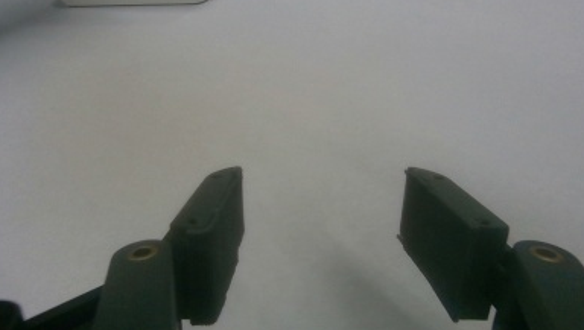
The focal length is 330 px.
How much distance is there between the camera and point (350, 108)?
199 mm

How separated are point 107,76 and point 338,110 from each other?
178mm

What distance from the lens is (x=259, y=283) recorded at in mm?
140

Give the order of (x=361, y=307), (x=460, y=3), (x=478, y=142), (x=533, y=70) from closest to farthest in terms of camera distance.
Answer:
(x=361, y=307), (x=478, y=142), (x=533, y=70), (x=460, y=3)

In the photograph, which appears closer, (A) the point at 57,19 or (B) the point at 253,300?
(B) the point at 253,300

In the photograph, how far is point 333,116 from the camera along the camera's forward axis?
0.645 feet

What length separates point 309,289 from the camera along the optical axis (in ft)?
0.446

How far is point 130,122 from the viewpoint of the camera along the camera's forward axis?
214mm

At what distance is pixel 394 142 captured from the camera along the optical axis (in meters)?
0.180

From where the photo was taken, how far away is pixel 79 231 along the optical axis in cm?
16.6

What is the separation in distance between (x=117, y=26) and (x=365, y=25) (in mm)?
220

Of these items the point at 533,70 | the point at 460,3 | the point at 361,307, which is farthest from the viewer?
the point at 460,3

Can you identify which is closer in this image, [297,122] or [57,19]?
[297,122]

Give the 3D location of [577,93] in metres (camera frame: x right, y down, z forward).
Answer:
(0.164, -0.041, 0.188)

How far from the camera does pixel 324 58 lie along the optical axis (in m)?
0.232

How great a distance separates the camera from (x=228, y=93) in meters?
0.220

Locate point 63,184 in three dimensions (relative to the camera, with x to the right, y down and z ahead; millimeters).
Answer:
(-130, 11, 187)

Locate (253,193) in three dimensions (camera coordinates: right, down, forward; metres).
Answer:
(-0.020, 0.015, 0.169)

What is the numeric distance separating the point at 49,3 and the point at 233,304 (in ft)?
1.292

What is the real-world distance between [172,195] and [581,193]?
19.7 centimetres

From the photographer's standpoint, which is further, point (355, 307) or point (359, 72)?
point (359, 72)

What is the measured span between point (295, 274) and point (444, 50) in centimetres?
18.2

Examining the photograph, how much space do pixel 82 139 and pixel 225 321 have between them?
154 millimetres
